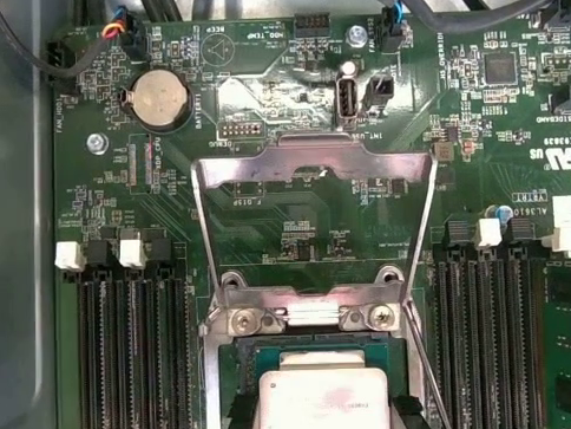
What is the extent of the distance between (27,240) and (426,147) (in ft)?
0.461

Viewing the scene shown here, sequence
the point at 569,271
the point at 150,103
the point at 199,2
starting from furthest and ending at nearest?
the point at 199,2, the point at 150,103, the point at 569,271

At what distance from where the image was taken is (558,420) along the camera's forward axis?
145 millimetres

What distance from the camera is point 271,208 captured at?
0.546 feet

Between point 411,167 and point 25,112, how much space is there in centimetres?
13.2

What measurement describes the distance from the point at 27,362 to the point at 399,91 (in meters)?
0.157

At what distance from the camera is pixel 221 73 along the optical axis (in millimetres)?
171

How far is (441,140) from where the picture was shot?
16.8 cm

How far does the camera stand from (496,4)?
185 millimetres

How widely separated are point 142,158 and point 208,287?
52 mm

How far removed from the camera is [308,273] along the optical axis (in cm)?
16.4

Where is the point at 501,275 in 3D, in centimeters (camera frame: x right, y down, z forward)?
(7.5, 2.1, 15.8)

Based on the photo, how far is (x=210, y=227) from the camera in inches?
6.51

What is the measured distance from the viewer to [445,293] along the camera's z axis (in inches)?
6.32

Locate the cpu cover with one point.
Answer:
[317,158]

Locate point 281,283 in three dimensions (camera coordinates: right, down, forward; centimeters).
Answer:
(-0.1, 2.4, 16.4)

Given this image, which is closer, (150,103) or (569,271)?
(569,271)
